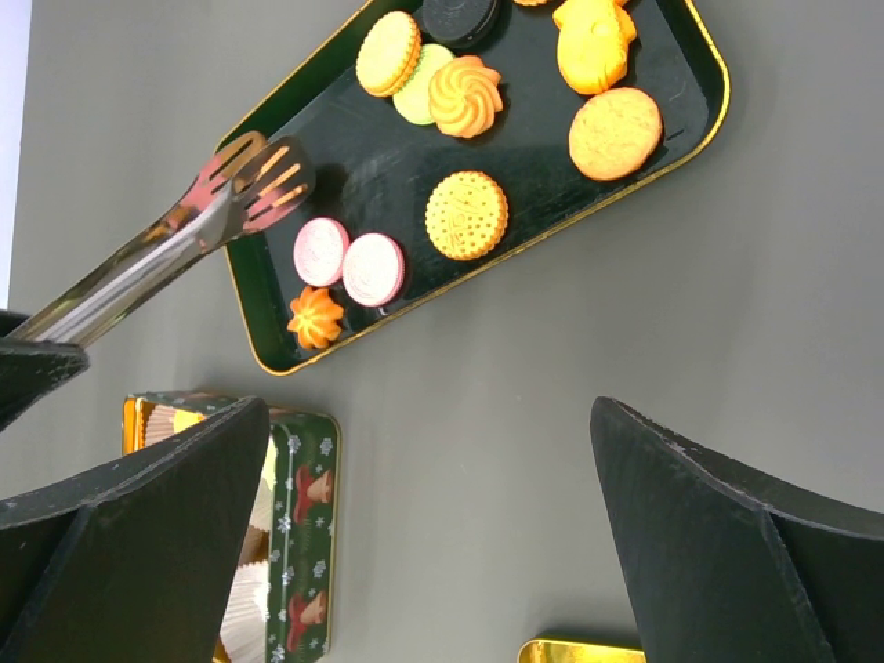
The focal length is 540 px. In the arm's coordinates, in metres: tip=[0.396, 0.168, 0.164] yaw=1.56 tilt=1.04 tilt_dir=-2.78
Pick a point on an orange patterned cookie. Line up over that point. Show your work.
Orange patterned cookie: at (318, 314)
Going straight down, the gripper lands at: (583, 393)
Gap right in the image ≈ -0.169 m
Gap up in the image ≈ 0.047 m
Image right, in the arm's axes = (cos(yaw), sin(yaw)) = (cos(1.56), sin(1.56)) = (0.011, 1.000)
Image up, in the arm's axes = (-sin(yaw), cos(yaw)) = (-1.000, 0.011)
Move = gap right · image right + gap up · image up = -0.169 · (0.011, 1.000) + 0.047 · (-1.000, 0.011) = (-0.049, -0.168) m
Goal = tip + move = (0.396, 0.168) + (-0.049, -0.168) = (0.347, 0.000) m
Length of the move = √((-0.049)² + (-0.168)²) = 0.175 m
Already lined up (within 0.02 m)? 0.175 ≥ 0.02, so no
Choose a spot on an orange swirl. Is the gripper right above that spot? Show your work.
Orange swirl: at (464, 97)
Going straight down, the gripper lands at: (583, 393)
Gap right in the image ≈ -0.053 m
Gap up in the image ≈ 0.156 m
Image right, in the arm's axes = (cos(yaw), sin(yaw)) = (cos(1.56), sin(1.56)) = (0.011, 1.000)
Image up, in the arm's axes = (-sin(yaw), cos(yaw)) = (-1.000, 0.011)
Move = gap right · image right + gap up · image up = -0.053 · (0.011, 1.000) + 0.156 · (-1.000, 0.011) = (-0.157, -0.051) m
Goal = tip + move = (0.396, 0.168) + (-0.157, -0.051) = (0.239, 0.117) m
Length of the move = √((-0.157)² + (-0.051)²) = 0.165 m
Lined up (within 0.02 m)? 0.165 ≥ 0.02, so no
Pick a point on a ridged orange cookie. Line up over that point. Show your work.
Ridged orange cookie: at (391, 47)
Going straight down, the gripper lands at: (583, 393)
Gap right in the image ≈ -0.101 m
Gap up in the image ≈ 0.199 m
Image right, in the arm's axes = (cos(yaw), sin(yaw)) = (cos(1.56), sin(1.56)) = (0.011, 1.000)
Image up, in the arm's axes = (-sin(yaw), cos(yaw)) = (-1.000, 0.011)
Move = gap right · image right + gap up · image up = -0.101 · (0.011, 1.000) + 0.199 · (-1.000, 0.011) = (-0.200, -0.099) m
Goal = tip + move = (0.396, 0.168) + (-0.200, -0.099) = (0.196, 0.069) m
Length of the move = √((-0.200)² + (-0.099)²) = 0.223 m
Already lined up (within 0.02 m)? 0.223 ≥ 0.02, so no
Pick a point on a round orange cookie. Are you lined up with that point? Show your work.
Round orange cookie: at (615, 134)
Going straight down, the gripper lands at: (583, 393)
Gap right in the image ≈ 0.023 m
Gap up in the image ≈ 0.123 m
Image right, in the arm's axes = (cos(yaw), sin(yaw)) = (cos(1.56), sin(1.56)) = (0.011, 1.000)
Image up, in the arm's axes = (-sin(yaw), cos(yaw)) = (-1.000, 0.011)
Move = gap right · image right + gap up · image up = 0.023 · (0.011, 1.000) + 0.123 · (-1.000, 0.011) = (-0.123, 0.024) m
Goal = tip + move = (0.396, 0.168) + (-0.123, 0.024) = (0.273, 0.192) m
Length of the move = √((-0.123)² + 0.024²) = 0.125 m
Lined up (within 0.02 m)? 0.125 ≥ 0.02, so no
